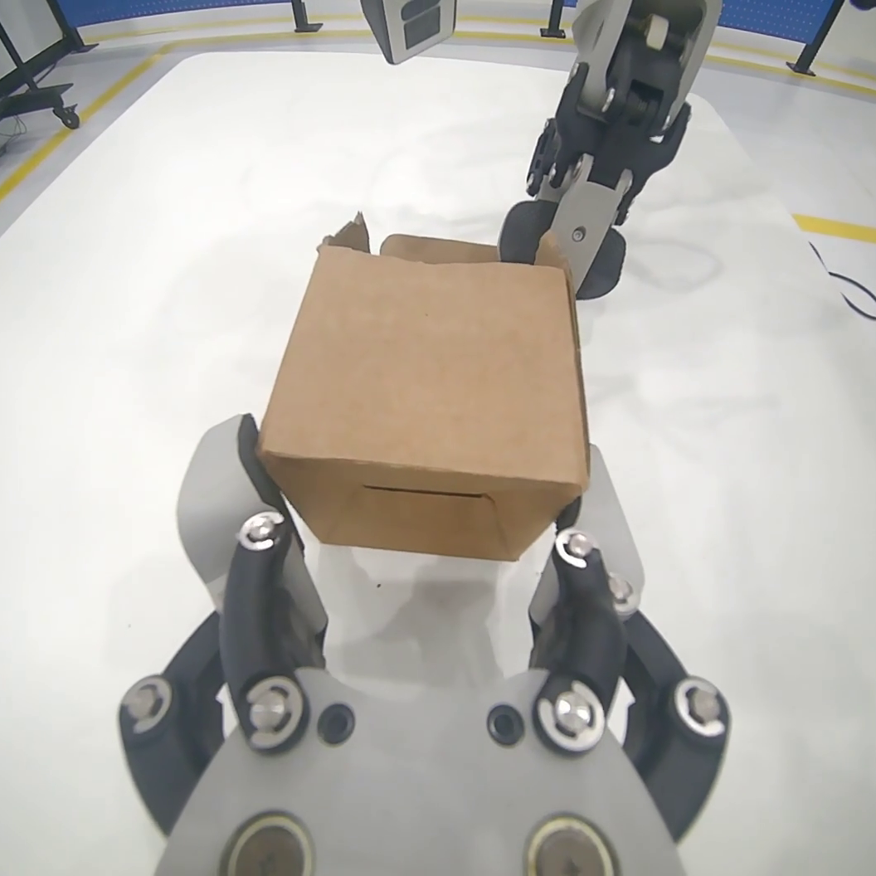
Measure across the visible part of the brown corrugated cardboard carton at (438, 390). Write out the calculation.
Actual span ≈ 7.7 cm
Endpoints: (278, 371), (585, 409)
Span in pixels = √((585 - 278)² + (409 - 371)²) = 309 px
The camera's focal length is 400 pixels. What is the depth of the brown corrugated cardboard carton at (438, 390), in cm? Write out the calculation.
Depth = focal length · actual span / span in pixels = 400 · 7.7 / 309 = 10.0 cm
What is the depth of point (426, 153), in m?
0.315
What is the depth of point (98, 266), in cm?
24.2
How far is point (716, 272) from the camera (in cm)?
25.8
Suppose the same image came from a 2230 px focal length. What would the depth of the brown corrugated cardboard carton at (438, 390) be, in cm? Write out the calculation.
Depth = focal length · actual span / span in pixels = 2230 · 7.7 / 309 = 55.6 cm
